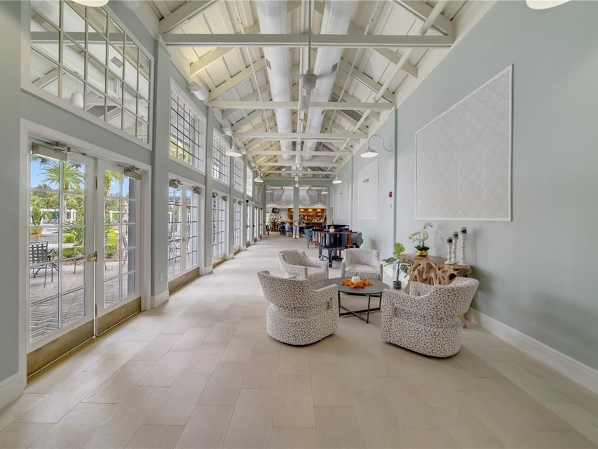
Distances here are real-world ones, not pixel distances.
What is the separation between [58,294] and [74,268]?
293 mm

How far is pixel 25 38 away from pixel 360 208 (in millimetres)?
8959

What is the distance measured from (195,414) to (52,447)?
2.62 feet

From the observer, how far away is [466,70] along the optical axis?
3.57 meters

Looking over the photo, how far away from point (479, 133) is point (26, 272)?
16.3 feet

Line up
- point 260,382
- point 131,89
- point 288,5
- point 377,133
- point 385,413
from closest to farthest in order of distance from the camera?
point 385,413, point 260,382, point 131,89, point 288,5, point 377,133

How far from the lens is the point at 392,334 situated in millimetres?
2810

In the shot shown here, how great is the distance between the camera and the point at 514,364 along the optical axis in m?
2.50

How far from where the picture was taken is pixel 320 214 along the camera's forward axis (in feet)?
74.1

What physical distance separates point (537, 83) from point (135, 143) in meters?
4.66

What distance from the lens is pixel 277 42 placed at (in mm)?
3725

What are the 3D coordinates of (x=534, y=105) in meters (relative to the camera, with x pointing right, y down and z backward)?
(2.39, -1.21, -2.59)

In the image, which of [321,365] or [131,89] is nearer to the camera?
[321,365]

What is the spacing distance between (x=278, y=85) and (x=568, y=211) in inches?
200

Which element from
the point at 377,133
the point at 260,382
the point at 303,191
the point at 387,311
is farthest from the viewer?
the point at 303,191

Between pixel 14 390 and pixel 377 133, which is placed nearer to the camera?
pixel 14 390

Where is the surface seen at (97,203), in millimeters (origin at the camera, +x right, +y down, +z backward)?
(-2290, -244, -2892)

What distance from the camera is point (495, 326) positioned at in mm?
3125

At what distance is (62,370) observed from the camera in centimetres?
231

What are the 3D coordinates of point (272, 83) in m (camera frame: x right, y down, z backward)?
(-0.56, -2.97, -5.39)

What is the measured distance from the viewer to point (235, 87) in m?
6.47

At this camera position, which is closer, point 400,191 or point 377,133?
point 400,191

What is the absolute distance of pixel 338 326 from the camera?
11.0 ft
